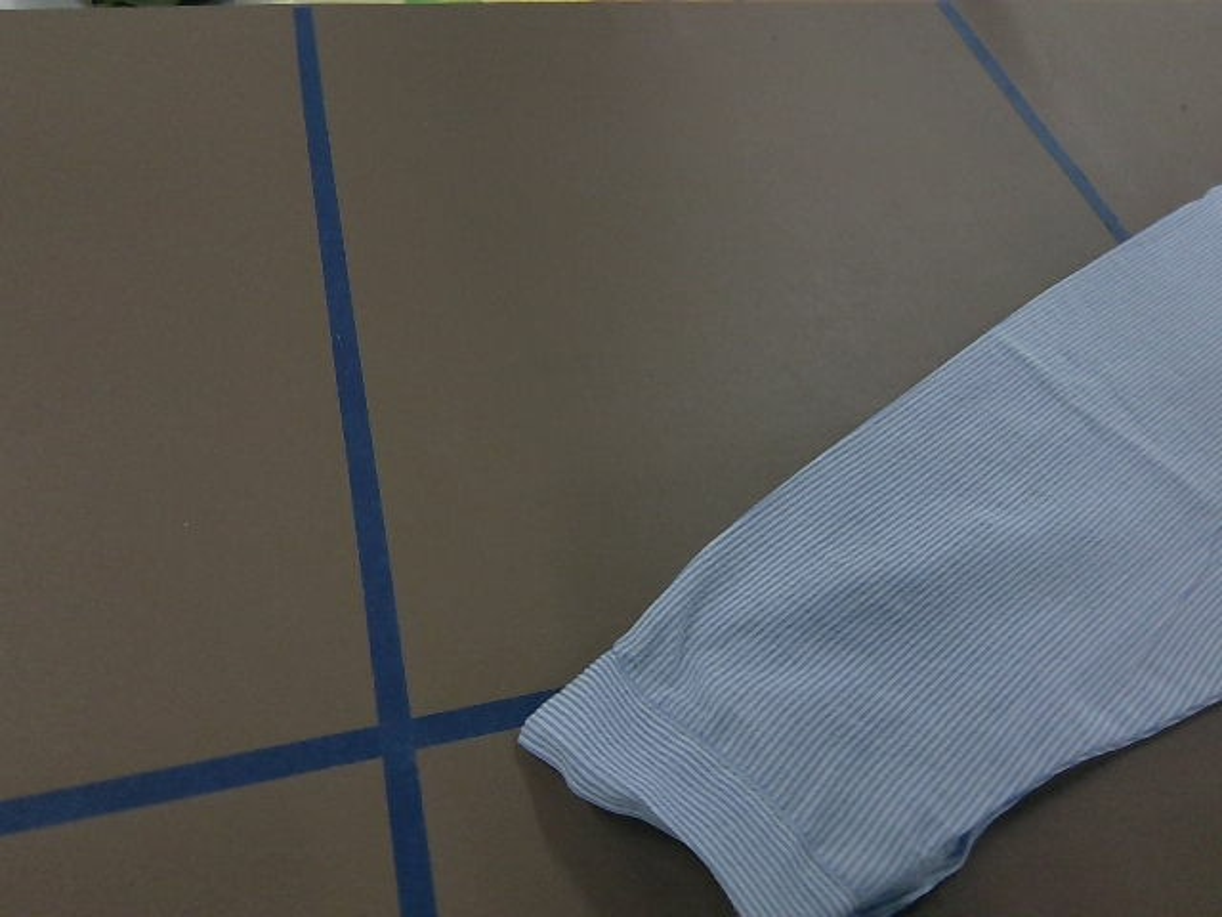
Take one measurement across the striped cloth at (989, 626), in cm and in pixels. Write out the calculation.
Actual span ≈ 14.3 cm
Edge pixels: (849, 435), (1085, 757)
Span in pixels = sqrt((1085 - 849)^2 + (757 - 435)^2) = 399 px
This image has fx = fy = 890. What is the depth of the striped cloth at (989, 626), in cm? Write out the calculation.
Depth = focal length * actual span / span in pixels = 890 * 14.3 / 399 = 31.9 cm
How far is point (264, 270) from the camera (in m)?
0.37
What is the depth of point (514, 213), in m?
0.41
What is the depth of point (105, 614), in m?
0.28
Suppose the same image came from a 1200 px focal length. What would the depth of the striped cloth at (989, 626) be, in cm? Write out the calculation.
Depth = focal length * actual span / span in pixels = 1200 * 14.3 / 399 = 43.0 cm
